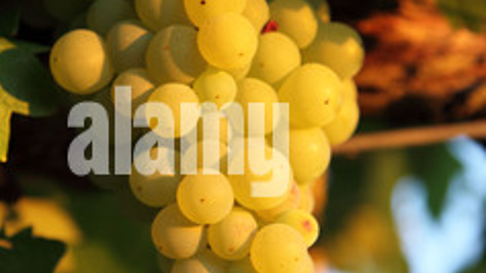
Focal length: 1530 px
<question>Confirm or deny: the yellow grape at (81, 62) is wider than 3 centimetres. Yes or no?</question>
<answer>no</answer>
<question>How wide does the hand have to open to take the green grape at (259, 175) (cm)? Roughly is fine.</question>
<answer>2</answer>
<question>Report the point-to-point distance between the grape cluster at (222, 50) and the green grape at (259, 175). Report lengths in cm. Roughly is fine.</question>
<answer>3</answer>
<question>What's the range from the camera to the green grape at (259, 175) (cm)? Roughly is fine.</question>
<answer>34</answer>
